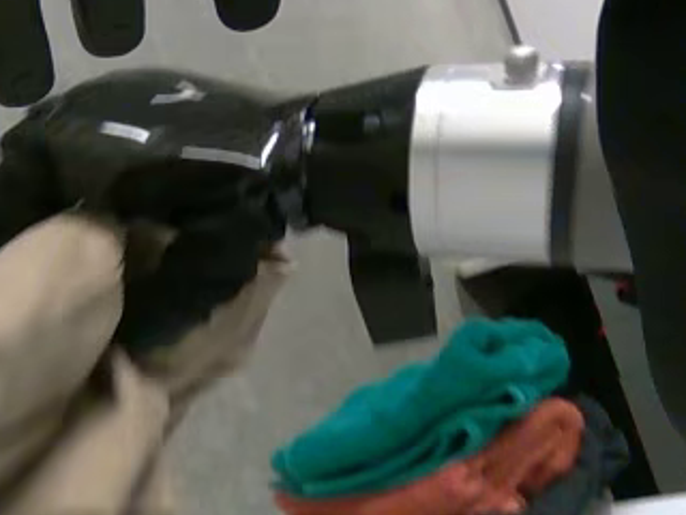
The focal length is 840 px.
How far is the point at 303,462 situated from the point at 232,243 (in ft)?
1.292

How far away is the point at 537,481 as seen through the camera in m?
0.611

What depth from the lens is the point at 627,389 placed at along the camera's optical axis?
1.700 m

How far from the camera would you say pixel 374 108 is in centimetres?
32.3

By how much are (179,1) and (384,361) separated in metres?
0.647

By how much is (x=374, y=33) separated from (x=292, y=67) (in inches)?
15.11

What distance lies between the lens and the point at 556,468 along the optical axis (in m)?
0.621

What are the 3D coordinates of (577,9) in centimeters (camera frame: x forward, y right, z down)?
(250.1, 64.9, -68.4)

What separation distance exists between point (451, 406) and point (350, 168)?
323 mm

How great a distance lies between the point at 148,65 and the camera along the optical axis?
1131mm

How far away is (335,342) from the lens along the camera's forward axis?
1.302m

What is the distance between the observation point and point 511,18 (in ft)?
8.477

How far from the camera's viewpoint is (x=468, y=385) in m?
0.602

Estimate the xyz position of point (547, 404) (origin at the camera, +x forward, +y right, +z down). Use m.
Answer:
(0.632, 0.151, 0.110)

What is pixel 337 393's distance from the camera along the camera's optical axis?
126.3 centimetres

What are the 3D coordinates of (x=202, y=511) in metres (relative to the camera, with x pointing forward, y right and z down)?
(0.944, -0.163, 0.295)

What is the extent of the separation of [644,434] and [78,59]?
1.286m
